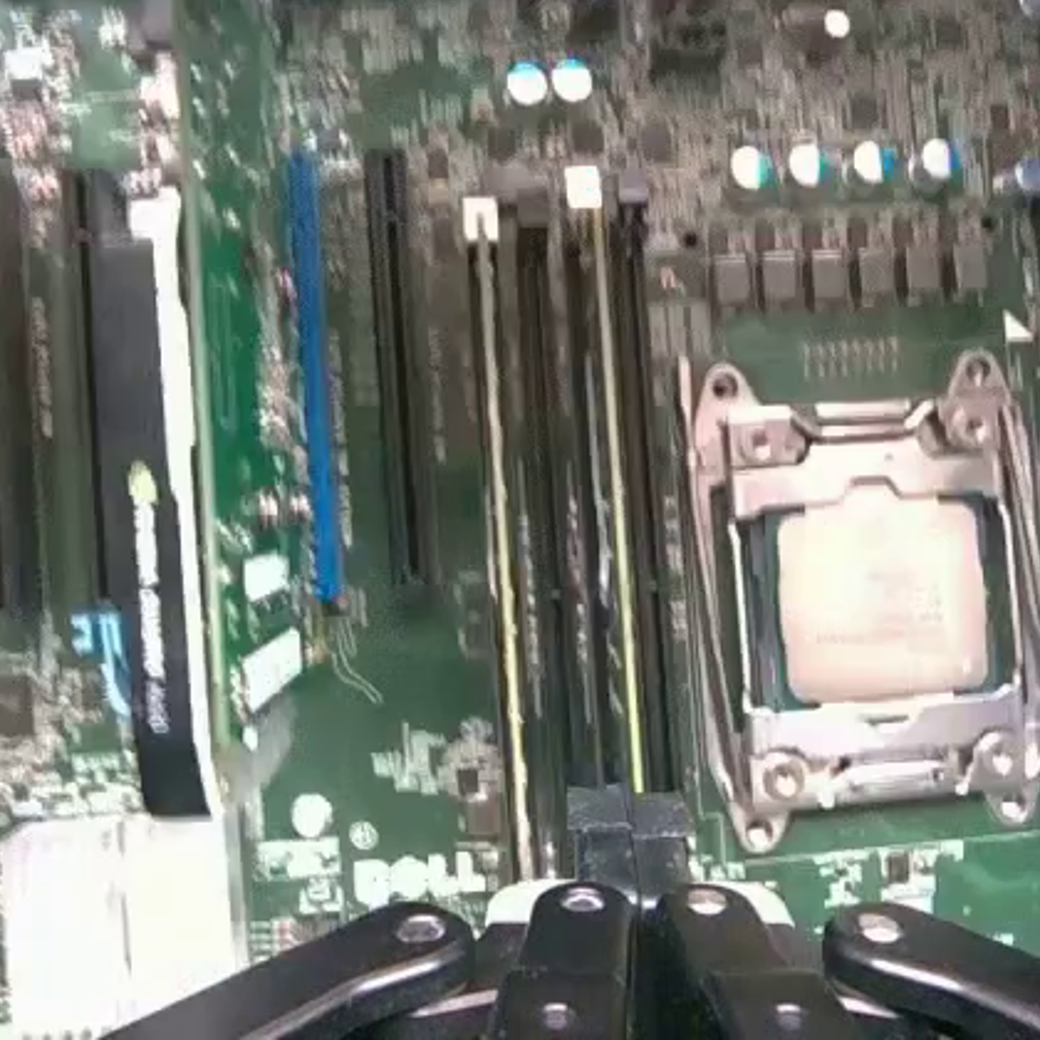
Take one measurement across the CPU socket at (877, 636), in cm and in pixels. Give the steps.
Physical size ~ 8.3 cm
Endpoints: (855, 405), (894, 799)
Size in pixels = sqrt((894 - 855)**2 + (799 - 405)**2) = 396 px
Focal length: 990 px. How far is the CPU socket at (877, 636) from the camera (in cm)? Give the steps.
Distance from the camera = focal length * physical size / size in pixels = 990 * 8.3 / 396 = 20.8 cm
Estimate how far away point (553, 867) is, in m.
0.202
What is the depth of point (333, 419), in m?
0.205
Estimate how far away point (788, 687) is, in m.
0.204
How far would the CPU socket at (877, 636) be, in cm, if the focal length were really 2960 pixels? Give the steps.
Distance from the camera = focal length * physical size / size in pixels = 2960 * 8.3 / 396 = 62.0 cm
